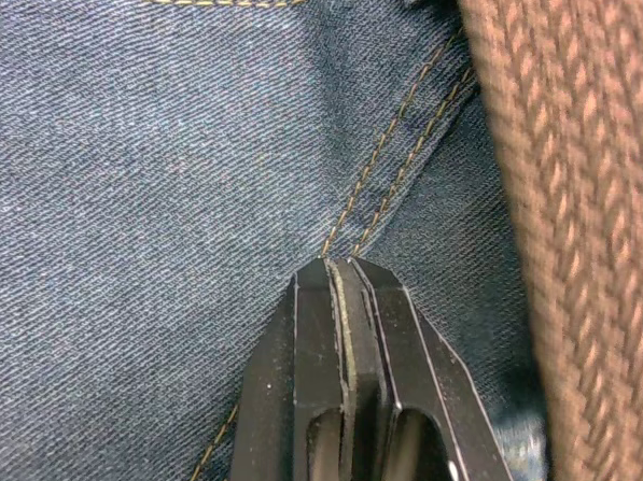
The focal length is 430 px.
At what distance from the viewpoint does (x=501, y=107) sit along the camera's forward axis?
0.075 metres

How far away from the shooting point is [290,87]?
0.098m

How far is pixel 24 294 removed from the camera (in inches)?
3.17

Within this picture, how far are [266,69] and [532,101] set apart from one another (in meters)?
0.057

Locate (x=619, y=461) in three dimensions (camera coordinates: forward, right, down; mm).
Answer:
(72, 51, 38)

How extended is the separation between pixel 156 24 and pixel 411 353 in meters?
0.085

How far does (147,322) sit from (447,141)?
0.077m

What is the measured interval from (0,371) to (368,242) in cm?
7.7

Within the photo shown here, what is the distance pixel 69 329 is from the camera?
0.081 meters

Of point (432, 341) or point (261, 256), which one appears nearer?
point (432, 341)

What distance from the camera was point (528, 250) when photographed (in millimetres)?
75

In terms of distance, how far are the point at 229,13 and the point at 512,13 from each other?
0.060 metres

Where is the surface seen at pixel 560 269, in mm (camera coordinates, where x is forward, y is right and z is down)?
(73, 42, 5)

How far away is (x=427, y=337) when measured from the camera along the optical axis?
66mm

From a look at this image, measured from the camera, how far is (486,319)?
0.096m

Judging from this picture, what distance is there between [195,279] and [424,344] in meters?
0.050

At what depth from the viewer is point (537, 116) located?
0.072m

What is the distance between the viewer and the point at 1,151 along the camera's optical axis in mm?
83

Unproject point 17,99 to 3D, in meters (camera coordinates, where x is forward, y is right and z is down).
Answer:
(0.085, -0.062, -0.029)

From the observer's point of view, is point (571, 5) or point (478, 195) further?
point (478, 195)
